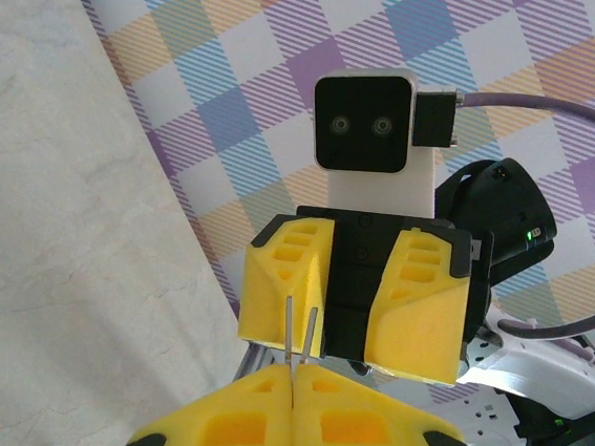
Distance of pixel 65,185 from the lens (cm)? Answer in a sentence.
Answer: It's 43.5 centimetres away.
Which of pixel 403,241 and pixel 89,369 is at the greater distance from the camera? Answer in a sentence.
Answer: I'd go with pixel 89,369.
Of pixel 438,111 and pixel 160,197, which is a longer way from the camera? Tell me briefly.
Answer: Looks like pixel 160,197.
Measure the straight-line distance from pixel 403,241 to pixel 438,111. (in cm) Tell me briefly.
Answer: 6.1 centimetres or so.
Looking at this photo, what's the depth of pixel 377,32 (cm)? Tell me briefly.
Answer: Maybe 67.4 centimetres.
